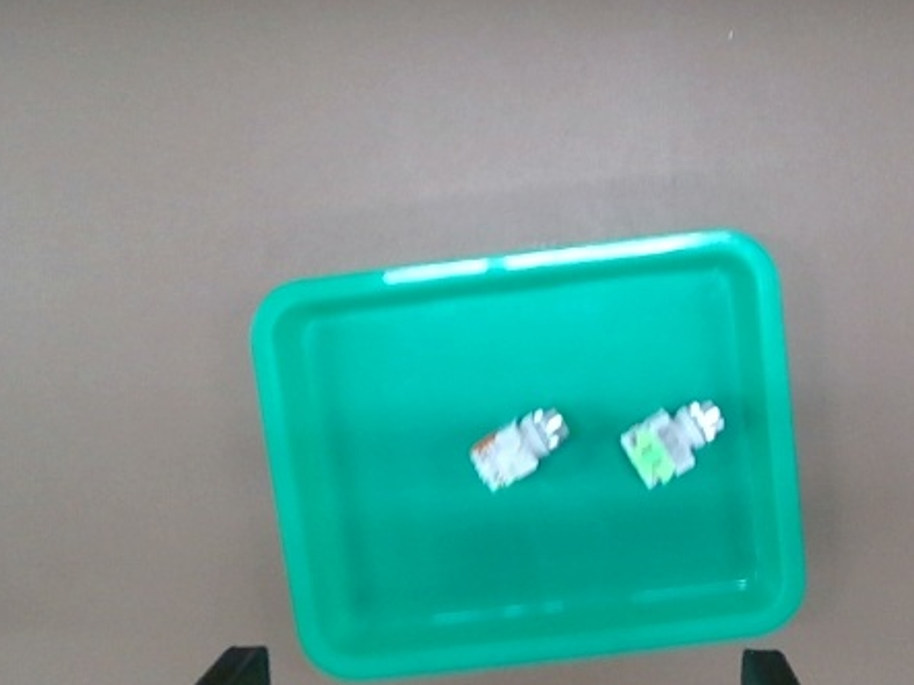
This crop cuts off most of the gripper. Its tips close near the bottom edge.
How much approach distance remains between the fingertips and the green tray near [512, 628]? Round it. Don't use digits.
thirty-six centimetres

